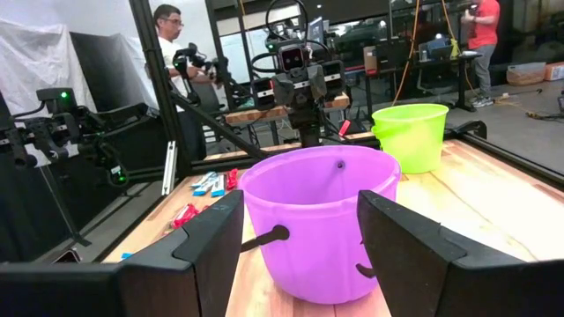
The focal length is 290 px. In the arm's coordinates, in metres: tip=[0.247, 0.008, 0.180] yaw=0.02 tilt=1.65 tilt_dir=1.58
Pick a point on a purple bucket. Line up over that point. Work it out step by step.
Purple bucket: at (318, 219)
Spot straight below the gripper: below the image
Gap right in the image: about 0.009 m
Gap up in the image: about 0.119 m
Image right, in the arm's axes = (cos(yaw), sin(yaw)) = (cos(0.02), sin(0.02)) = (1.000, 0.020)
Image up, in the arm's axes = (-sin(yaw), cos(yaw)) = (-0.020, 1.000)
Move = gap right * image right + gap up * image up = 0.009 * (1.000, 0.020) + 0.119 * (-0.020, 1.000) = (0.007, 0.119) m
Target = tip + move = (0.247, 0.008) + (0.007, 0.119) = (0.254, 0.127) m
Distance to move = sqrt(0.007^2 + 0.119^2) = 0.119 m
Lined up already (within 0.02 m)? 0.119 >= 0.02, so no
